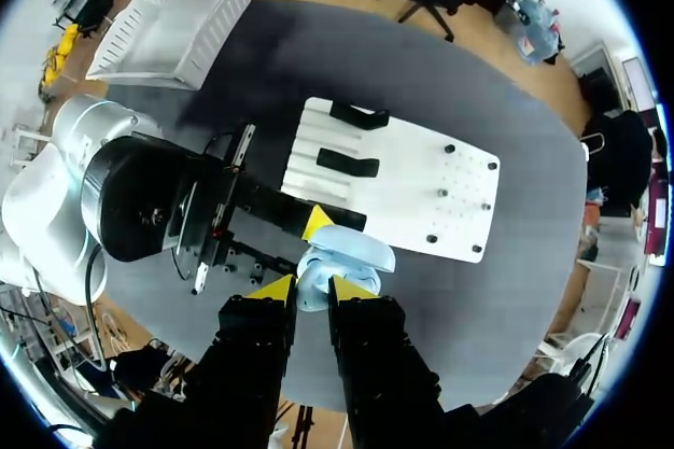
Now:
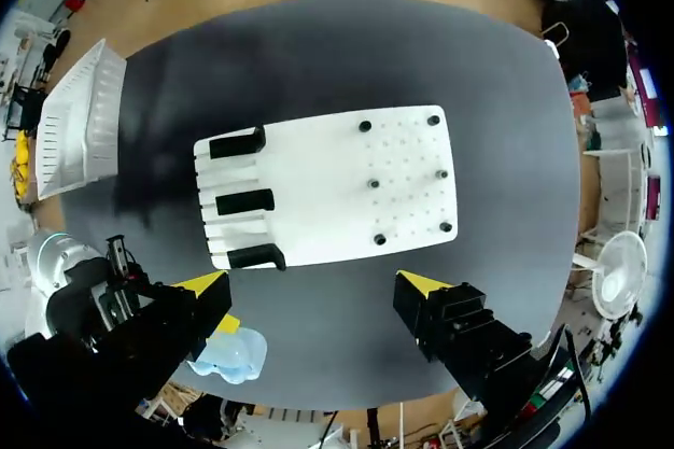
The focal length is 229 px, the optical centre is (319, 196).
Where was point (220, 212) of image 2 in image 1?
[318, 162]
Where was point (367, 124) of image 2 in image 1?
[452, 148]
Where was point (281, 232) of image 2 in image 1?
[360, 203]
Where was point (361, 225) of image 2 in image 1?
[423, 221]
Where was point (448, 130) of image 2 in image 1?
[498, 178]
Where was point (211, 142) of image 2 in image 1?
[333, 104]
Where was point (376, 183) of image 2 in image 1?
[443, 194]
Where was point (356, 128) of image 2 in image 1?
[443, 147]
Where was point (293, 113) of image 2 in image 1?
[400, 115]
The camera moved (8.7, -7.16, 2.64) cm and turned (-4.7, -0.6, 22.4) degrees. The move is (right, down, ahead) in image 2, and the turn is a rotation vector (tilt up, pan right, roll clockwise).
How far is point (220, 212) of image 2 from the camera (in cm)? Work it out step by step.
Match in image 1: (318, 162)
Lens distortion: too large to triangulate
Depth: about 22.0 cm
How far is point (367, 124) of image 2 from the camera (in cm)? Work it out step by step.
Match in image 1: (452, 148)
Lens distortion: too large to triangulate
Depth: about 22.1 cm
